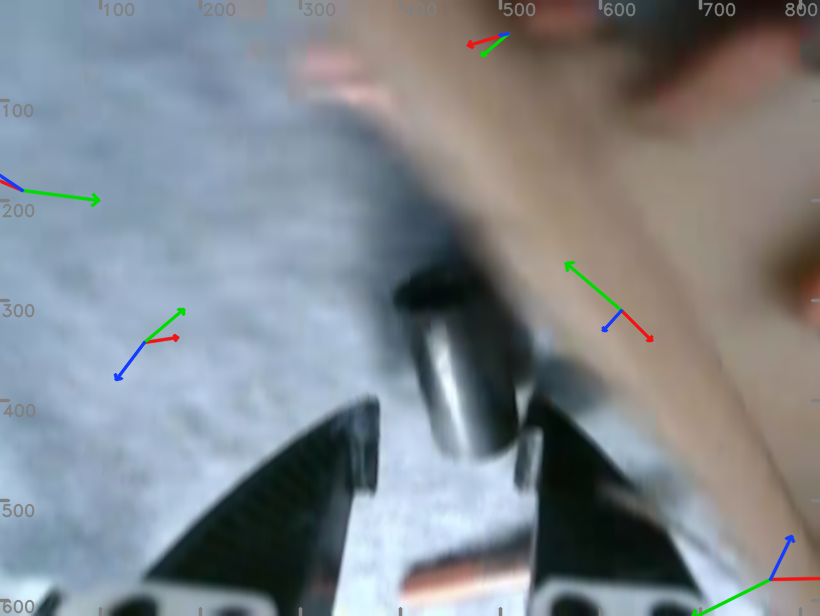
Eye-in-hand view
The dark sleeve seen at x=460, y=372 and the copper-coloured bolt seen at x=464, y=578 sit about 3.1 inches from each other.
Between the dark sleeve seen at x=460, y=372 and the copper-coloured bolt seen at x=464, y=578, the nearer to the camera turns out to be the dark sleeve.
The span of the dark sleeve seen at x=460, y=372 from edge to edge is 0.8 inches.
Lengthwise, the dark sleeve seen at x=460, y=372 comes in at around 1.5 inches.
